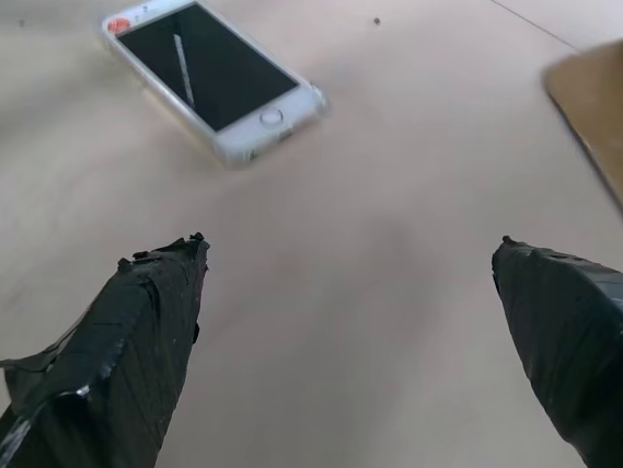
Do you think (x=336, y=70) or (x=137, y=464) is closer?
(x=137, y=464)

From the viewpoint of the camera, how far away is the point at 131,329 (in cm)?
6.1

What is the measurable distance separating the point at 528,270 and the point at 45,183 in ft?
0.588

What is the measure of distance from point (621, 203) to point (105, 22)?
266mm

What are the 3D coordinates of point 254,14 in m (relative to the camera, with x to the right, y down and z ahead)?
(-0.031, -0.121, 0.233)

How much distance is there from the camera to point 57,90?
0.203 m

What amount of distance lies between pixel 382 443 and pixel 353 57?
177 mm

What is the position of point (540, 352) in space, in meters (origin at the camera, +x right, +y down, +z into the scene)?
(0.043, 0.022, 0.081)

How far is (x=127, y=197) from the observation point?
0.173 metres

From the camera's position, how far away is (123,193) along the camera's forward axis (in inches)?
6.87

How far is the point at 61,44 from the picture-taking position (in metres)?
0.219

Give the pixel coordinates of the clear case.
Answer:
(296,113)

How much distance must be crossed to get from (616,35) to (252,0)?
20.2cm

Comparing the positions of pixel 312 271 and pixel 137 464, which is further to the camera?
pixel 312 271

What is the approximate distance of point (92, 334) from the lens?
60mm

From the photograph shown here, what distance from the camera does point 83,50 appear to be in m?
0.217

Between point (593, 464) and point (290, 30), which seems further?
point (290, 30)

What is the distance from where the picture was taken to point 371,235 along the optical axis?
6.41 inches
